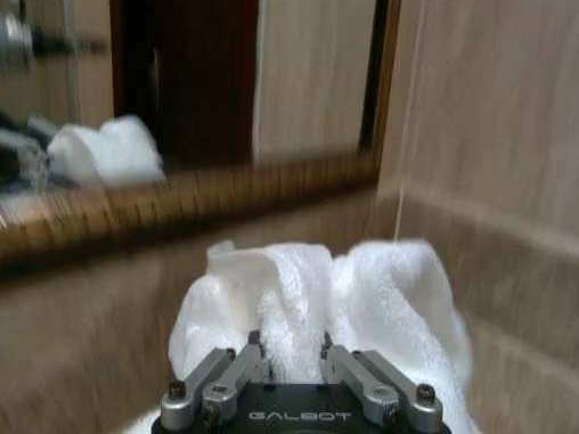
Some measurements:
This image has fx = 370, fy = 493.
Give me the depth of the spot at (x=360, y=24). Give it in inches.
23.9
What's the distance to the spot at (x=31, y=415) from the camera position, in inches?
9.4
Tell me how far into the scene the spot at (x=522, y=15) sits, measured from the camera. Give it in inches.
18.5
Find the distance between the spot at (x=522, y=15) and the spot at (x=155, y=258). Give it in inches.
18.9
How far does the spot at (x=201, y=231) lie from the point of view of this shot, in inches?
12.1
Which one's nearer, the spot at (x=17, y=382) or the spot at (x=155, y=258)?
spot at (x=17, y=382)
